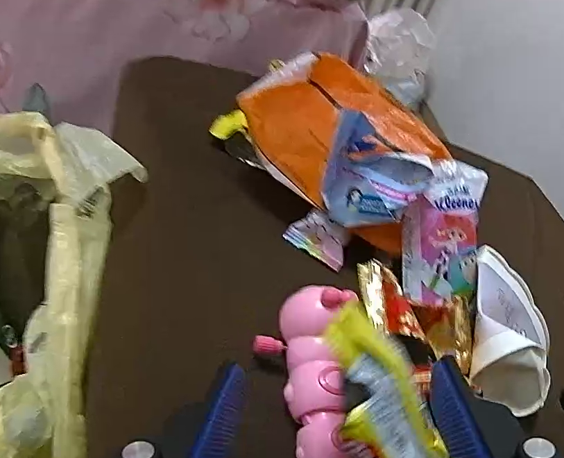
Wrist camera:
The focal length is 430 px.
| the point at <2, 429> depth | 13 cm |
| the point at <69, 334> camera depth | 16 cm |
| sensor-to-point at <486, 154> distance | 135 cm |
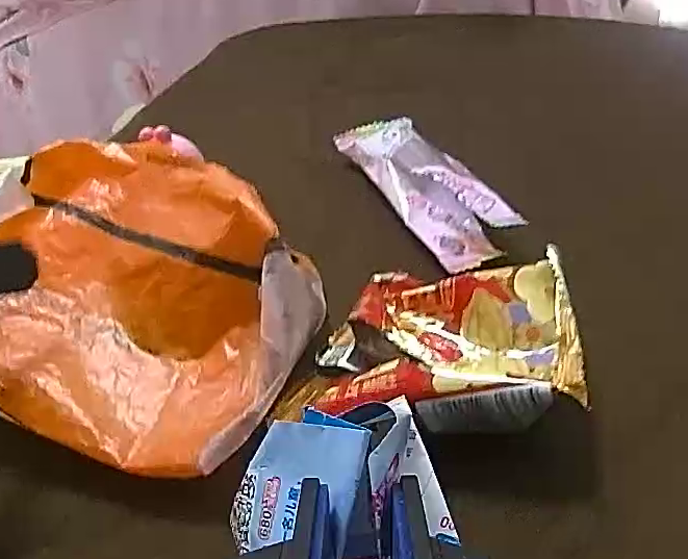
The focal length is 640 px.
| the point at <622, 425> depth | 17 cm |
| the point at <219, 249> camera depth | 19 cm |
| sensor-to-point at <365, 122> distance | 34 cm |
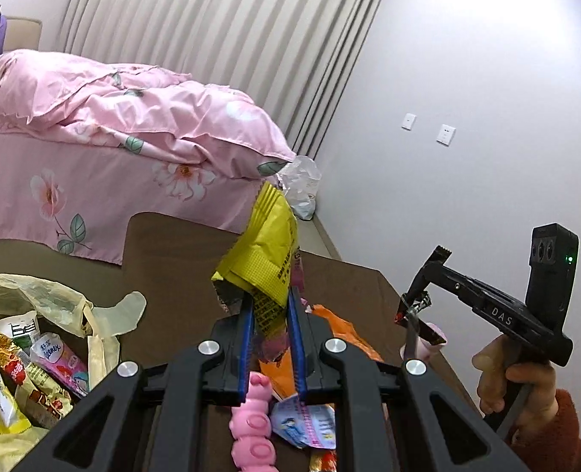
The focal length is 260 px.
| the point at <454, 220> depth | 87 cm |
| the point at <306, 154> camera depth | 225 cm |
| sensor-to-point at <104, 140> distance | 35 cm |
